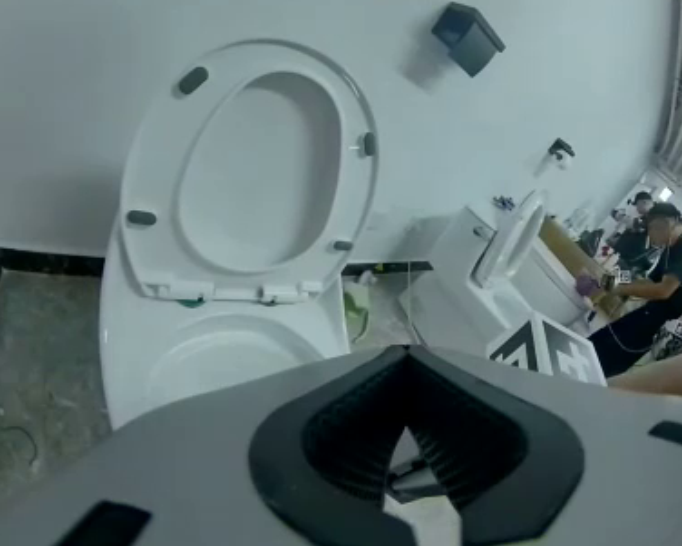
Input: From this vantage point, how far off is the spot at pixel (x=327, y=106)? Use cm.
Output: Along the camera's viewing axis, the spot at pixel (x=327, y=106) is 35.0 cm out.
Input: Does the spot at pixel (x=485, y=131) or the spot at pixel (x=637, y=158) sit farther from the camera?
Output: Seen from the camera, of the spot at pixel (x=485, y=131) and the spot at pixel (x=637, y=158) the further one is the spot at pixel (x=637, y=158).
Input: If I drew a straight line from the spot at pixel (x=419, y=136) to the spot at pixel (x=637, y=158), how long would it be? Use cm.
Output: The straight-line distance between the spot at pixel (x=419, y=136) and the spot at pixel (x=637, y=158) is 367.7 cm.
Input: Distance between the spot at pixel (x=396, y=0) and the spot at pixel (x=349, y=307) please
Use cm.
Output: The 3D distance between the spot at pixel (x=396, y=0) and the spot at pixel (x=349, y=307) comes to 104.8 cm.
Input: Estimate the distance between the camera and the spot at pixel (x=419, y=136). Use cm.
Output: The spot at pixel (x=419, y=136) lies at roughly 80.5 cm from the camera.
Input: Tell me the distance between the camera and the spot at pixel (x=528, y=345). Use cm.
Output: From where the picture was taken, the spot at pixel (x=528, y=345) is about 15.8 cm away.
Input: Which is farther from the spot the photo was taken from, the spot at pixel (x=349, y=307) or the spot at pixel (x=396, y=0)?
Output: Checking the spot at pixel (x=349, y=307) against the spot at pixel (x=396, y=0), the farther from the camera turns out to be the spot at pixel (x=349, y=307).
